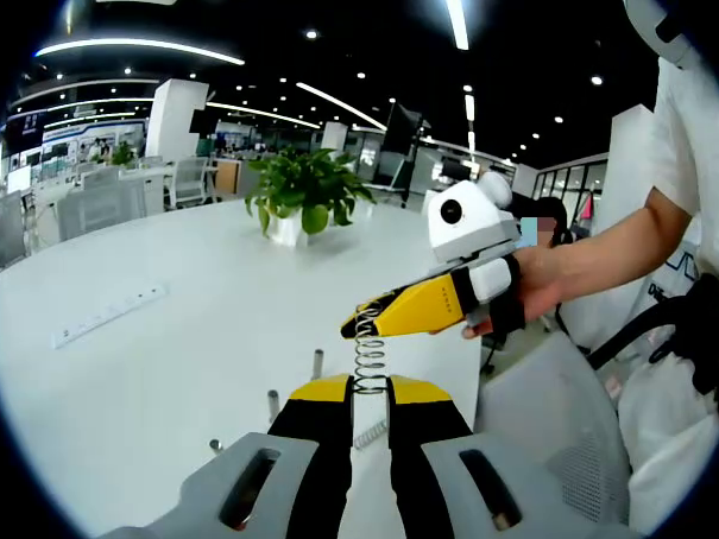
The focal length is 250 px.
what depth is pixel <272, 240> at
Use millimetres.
731 mm
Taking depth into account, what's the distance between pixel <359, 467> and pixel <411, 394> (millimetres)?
200 mm
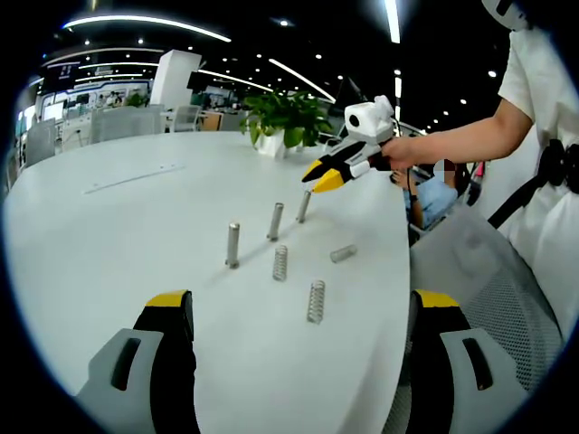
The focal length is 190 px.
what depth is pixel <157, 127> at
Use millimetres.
780 mm
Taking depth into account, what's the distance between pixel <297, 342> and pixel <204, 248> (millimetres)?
159 mm
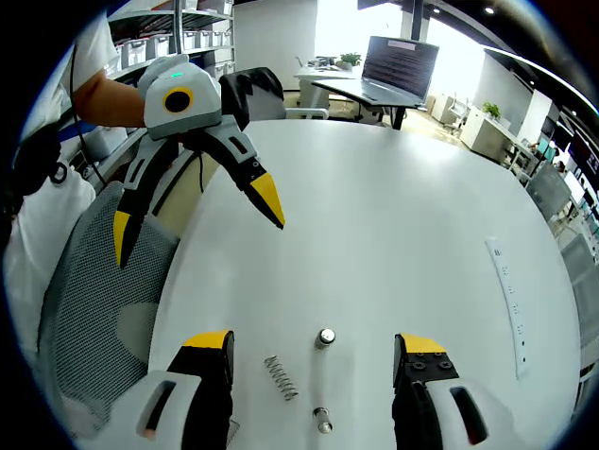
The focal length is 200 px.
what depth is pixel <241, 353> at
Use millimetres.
180 mm
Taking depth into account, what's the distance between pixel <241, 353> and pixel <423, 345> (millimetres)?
181 mm
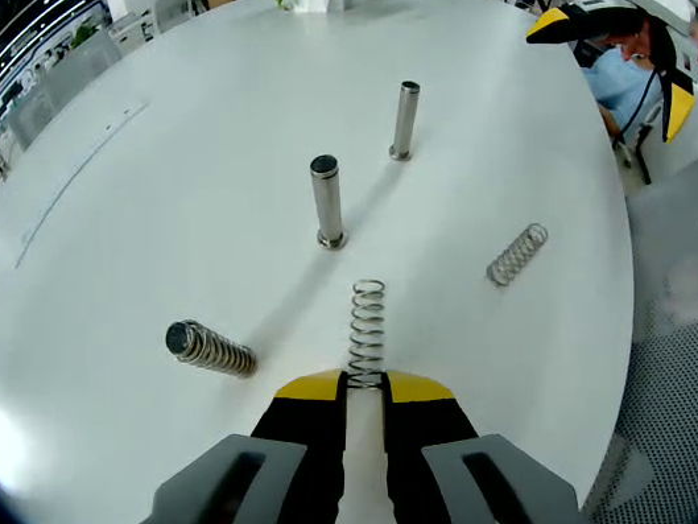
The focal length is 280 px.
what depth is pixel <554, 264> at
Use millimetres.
148 mm
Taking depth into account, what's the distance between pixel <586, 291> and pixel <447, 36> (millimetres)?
444 mm
